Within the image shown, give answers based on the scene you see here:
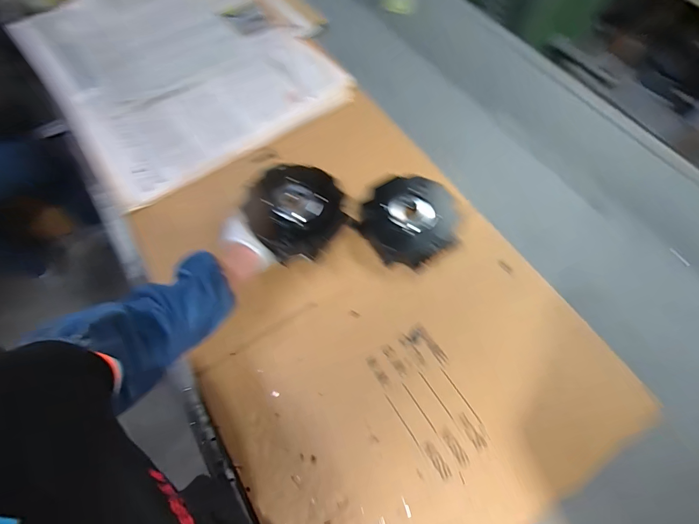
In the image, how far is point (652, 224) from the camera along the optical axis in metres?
0.769

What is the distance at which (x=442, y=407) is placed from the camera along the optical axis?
0.546 meters

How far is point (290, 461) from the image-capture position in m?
0.514

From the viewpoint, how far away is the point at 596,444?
20.48 inches

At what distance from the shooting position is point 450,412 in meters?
0.543

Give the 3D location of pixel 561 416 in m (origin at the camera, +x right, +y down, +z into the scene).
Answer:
(0.326, 0.238, 0.552)

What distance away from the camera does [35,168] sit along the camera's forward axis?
918 mm

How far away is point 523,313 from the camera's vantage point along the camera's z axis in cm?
62.4

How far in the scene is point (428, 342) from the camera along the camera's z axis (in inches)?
23.28

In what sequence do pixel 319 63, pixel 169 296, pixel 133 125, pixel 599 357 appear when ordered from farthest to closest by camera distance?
pixel 319 63
pixel 133 125
pixel 599 357
pixel 169 296

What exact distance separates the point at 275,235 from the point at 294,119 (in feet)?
1.218

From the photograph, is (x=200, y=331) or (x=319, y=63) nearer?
(x=200, y=331)

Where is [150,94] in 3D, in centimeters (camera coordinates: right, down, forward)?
(-44.6, -37.7, 80.4)

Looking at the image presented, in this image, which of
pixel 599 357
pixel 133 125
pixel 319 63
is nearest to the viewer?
pixel 599 357

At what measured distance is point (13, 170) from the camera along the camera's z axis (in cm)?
88.6

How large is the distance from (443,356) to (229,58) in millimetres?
825

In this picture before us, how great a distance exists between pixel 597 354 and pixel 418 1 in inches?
36.98

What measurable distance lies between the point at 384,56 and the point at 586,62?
77.0cm

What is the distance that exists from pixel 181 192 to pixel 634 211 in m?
0.957

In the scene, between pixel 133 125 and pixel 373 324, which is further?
pixel 133 125

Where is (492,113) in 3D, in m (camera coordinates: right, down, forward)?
(0.377, -0.393, 0.942)

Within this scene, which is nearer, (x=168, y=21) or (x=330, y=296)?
(x=330, y=296)

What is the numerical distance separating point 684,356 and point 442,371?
0.568m
